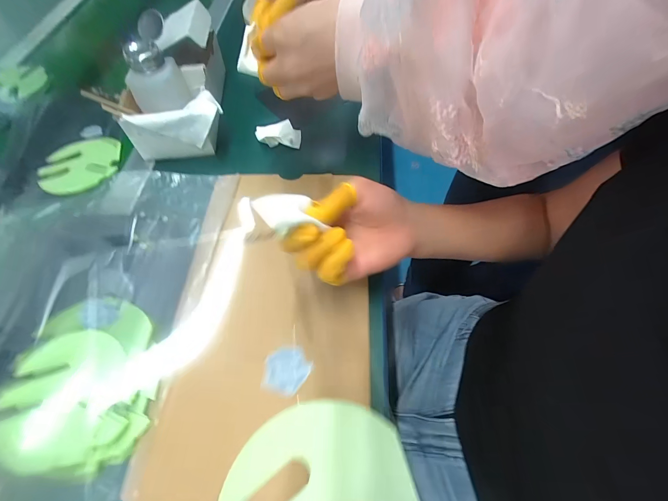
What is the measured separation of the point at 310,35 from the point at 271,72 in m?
0.047

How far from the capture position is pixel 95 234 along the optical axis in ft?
1.139

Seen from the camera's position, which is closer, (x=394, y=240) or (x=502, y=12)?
(x=502, y=12)

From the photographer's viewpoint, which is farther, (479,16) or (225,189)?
(225,189)

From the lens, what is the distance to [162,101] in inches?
16.14

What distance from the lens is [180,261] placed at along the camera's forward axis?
339 millimetres

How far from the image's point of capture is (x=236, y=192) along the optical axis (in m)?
0.389

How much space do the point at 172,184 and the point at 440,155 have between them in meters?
0.324

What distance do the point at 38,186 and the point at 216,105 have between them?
261 millimetres

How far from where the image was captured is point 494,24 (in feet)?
0.644

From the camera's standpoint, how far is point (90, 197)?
39.8 cm

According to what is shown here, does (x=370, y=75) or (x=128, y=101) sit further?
(x=128, y=101)

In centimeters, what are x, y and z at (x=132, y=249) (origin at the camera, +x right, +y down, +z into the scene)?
(-20.9, -0.1, 33.2)

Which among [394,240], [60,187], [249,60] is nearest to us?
[394,240]

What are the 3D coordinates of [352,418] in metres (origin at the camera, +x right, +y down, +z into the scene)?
(0.009, 0.084, 0.161)

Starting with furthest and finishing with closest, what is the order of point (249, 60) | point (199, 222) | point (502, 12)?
point (199, 222) > point (249, 60) > point (502, 12)

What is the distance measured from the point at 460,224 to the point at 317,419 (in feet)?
0.767

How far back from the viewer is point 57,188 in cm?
41.0

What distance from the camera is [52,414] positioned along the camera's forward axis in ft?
0.830

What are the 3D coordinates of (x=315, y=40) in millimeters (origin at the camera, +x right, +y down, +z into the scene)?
(-14, -157, 240)

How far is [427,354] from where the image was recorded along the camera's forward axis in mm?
428

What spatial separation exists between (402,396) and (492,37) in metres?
0.394

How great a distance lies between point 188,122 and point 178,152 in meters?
0.052
